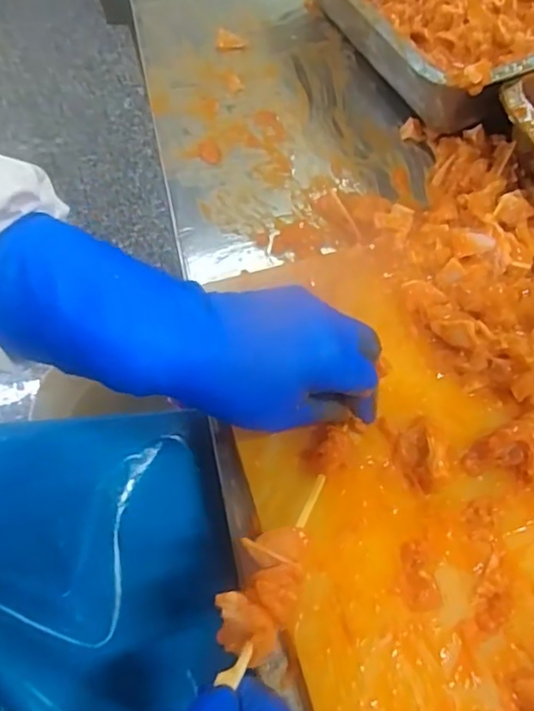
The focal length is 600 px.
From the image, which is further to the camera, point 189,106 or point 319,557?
point 189,106

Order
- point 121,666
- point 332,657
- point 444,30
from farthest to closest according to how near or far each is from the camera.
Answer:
point 444,30
point 121,666
point 332,657

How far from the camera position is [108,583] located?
38.2cm

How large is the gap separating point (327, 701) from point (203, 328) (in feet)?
0.65

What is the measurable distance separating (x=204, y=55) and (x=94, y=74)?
5.280 ft

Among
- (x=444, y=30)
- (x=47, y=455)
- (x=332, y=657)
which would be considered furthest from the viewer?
(x=444, y=30)

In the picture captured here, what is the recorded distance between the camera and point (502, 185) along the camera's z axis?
0.43 meters

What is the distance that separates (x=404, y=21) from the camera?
519 millimetres

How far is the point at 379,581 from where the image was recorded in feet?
1.06

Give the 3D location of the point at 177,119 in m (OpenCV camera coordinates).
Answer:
(-0.072, -0.202, 0.532)

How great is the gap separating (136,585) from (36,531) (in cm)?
6.8

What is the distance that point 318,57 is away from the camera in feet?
1.85

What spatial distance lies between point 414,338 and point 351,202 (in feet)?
0.44

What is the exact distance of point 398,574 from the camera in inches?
12.79

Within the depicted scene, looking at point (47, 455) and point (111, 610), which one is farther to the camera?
point (47, 455)

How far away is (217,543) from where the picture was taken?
1.323 feet

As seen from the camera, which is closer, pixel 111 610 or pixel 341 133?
pixel 111 610

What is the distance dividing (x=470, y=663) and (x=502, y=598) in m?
0.04

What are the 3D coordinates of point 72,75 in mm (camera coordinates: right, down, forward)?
(-591, -883, 2005)

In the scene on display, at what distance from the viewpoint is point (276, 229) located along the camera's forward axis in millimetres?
468

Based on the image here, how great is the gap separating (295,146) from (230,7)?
0.655ft

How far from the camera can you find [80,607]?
0.38 metres

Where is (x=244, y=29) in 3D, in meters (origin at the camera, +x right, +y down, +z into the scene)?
(-0.017, -0.312, 0.584)
